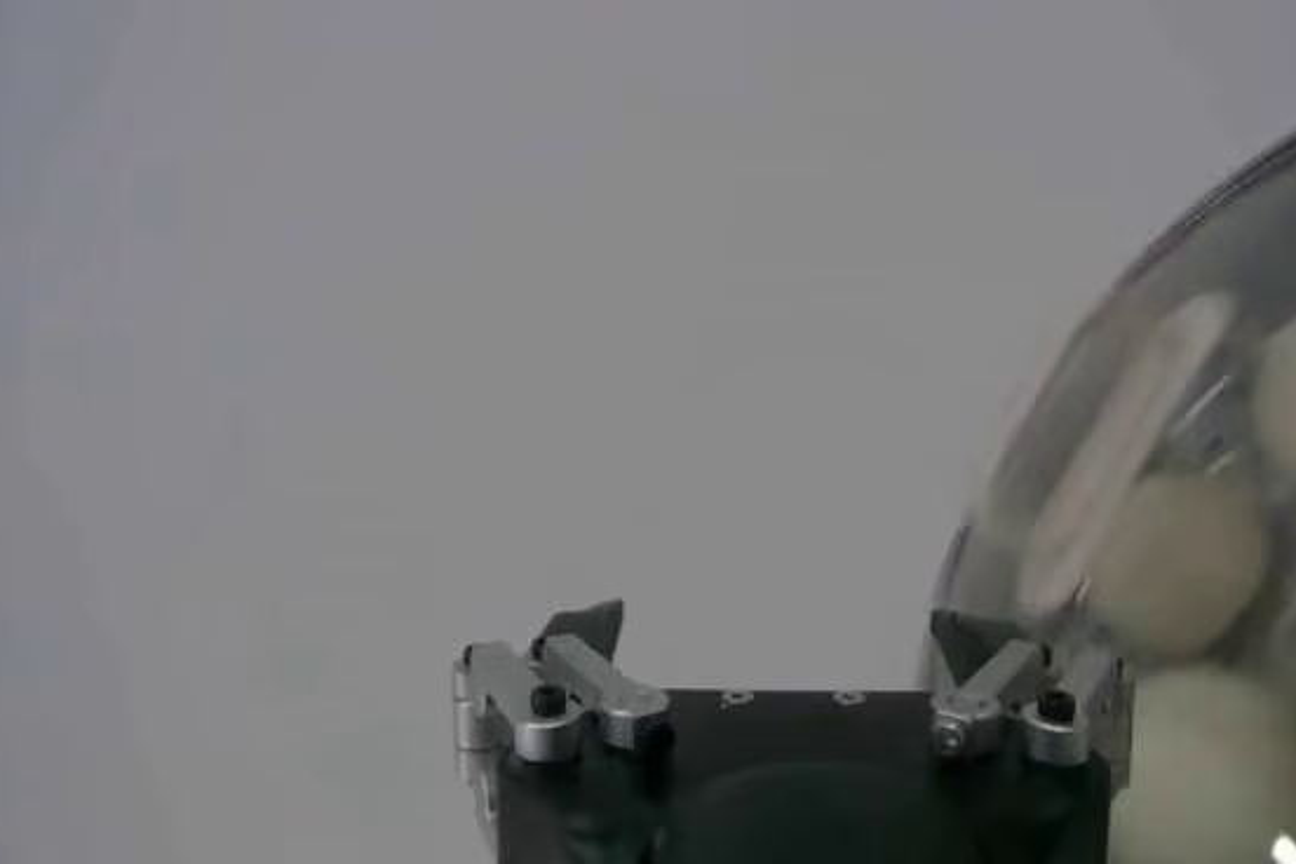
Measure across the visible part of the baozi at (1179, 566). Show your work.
Real size ~ 7.7 cm
Opposite edges: (1143, 656), (1216, 478)
Apparent size = sqrt((1216 - 1143)**2 + (656 - 478)**2) = 192 px
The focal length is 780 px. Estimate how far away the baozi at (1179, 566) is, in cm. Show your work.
Depth = focal length * real size / apparent size = 780 * 7.7 / 192 = 31.3 cm
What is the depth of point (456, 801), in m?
0.518
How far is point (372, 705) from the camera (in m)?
0.513
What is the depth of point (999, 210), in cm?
54.6
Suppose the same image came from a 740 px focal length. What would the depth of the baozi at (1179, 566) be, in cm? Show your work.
Depth = focal length * real size / apparent size = 740 * 7.7 / 192 = 29.7 cm
